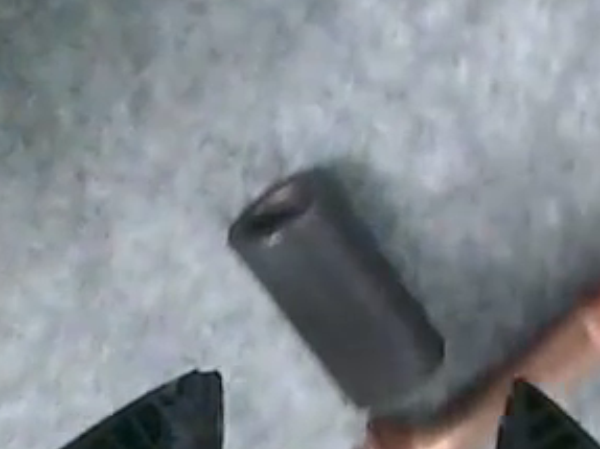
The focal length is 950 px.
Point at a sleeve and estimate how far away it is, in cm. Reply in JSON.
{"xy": [337, 295], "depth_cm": 13.8}
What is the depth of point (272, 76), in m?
0.136
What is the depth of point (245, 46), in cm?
13.4
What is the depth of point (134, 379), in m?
0.163
